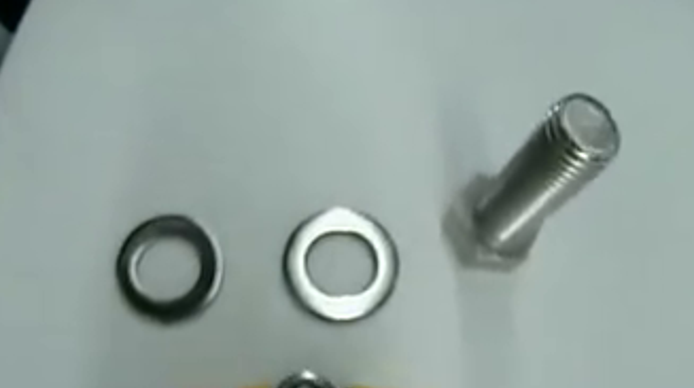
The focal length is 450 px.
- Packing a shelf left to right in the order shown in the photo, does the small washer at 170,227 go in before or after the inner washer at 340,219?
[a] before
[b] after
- [a]
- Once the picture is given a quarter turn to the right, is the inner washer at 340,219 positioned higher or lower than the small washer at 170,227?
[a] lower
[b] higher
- [a]
